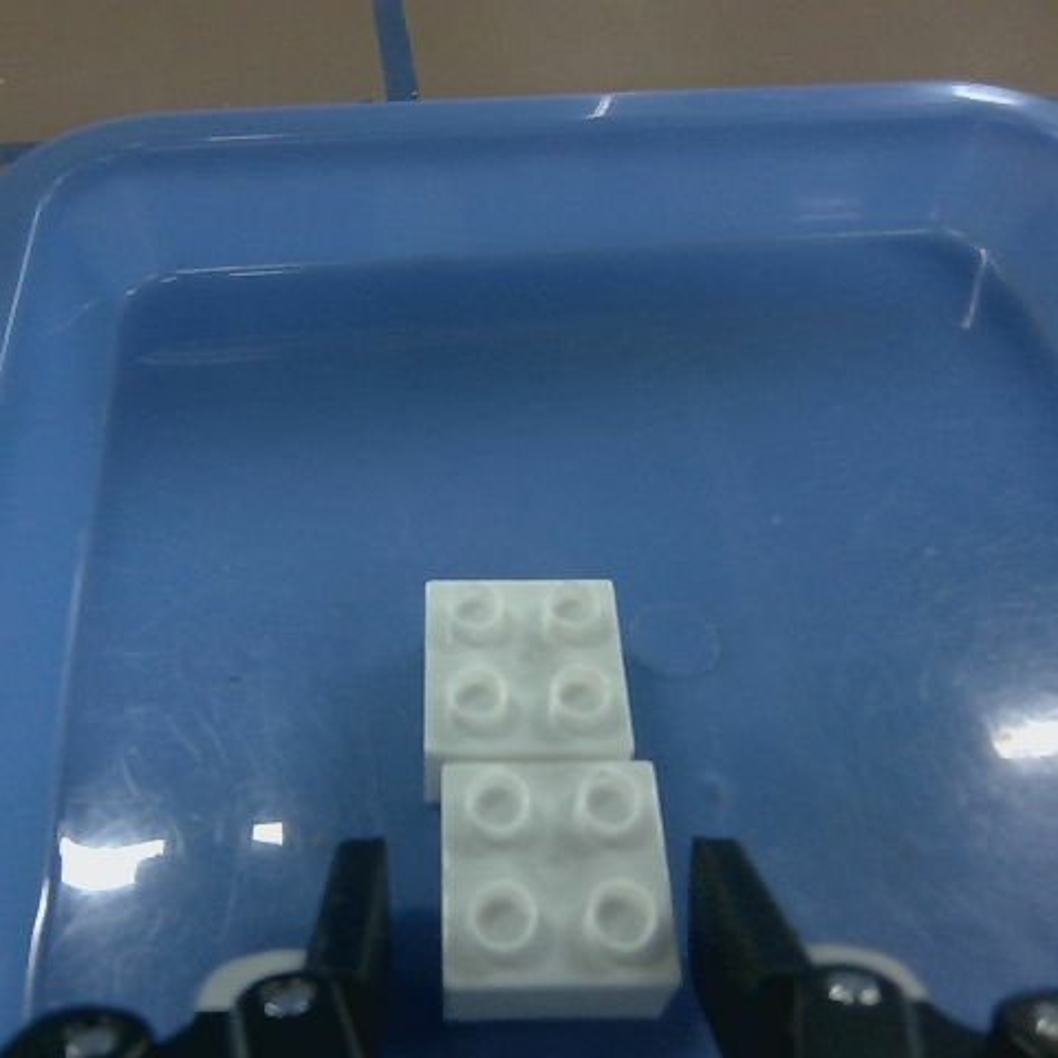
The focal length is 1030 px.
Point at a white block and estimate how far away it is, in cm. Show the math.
Pixel: (558, 913)
Edges: (558, 764), (562, 1018)
Apparent span = √((562 − 558)² + (1018 − 764)²) = 254 px
Physical span ≈ 3.4 cm
Depth = focal length × physical span / apparent span = 1030 × 3.4 / 254 = 13.8 cm
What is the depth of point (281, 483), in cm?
21.1
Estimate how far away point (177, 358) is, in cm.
23.3
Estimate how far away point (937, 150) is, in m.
0.254
